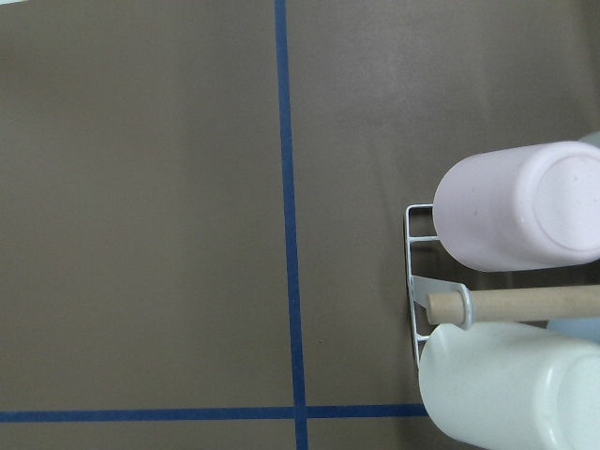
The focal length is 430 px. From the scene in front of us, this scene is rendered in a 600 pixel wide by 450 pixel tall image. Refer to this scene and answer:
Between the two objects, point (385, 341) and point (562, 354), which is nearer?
point (562, 354)

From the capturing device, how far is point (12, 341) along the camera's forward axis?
39.9 centimetres

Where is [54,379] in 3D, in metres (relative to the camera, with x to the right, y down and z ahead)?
(-0.223, 0.141, 0.391)

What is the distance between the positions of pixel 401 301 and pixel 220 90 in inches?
9.57

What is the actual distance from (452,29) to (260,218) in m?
0.230

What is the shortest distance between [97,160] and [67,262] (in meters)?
0.097

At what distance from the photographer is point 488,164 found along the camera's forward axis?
0.757 ft

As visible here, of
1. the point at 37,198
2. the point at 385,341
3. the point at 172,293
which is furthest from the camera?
the point at 37,198

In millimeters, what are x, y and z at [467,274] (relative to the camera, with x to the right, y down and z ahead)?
(134, 41, 349)

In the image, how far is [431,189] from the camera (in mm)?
360

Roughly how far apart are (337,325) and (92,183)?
0.258m

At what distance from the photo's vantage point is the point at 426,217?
35.6 cm

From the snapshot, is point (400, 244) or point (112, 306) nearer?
point (400, 244)

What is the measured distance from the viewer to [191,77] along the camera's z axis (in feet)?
1.299

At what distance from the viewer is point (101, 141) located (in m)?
0.403

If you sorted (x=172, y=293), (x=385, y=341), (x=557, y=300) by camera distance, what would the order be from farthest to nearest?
1. (x=172, y=293)
2. (x=385, y=341)
3. (x=557, y=300)

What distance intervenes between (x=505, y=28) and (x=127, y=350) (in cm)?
42.6

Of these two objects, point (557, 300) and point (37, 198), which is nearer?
point (557, 300)

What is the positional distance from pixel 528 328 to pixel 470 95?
0.214 m

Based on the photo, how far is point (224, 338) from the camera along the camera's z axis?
14.68 inches

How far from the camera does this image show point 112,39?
16.14 inches

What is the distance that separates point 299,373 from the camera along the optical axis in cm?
36.2

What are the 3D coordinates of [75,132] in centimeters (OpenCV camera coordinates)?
(-21.2, -8.6, 40.7)
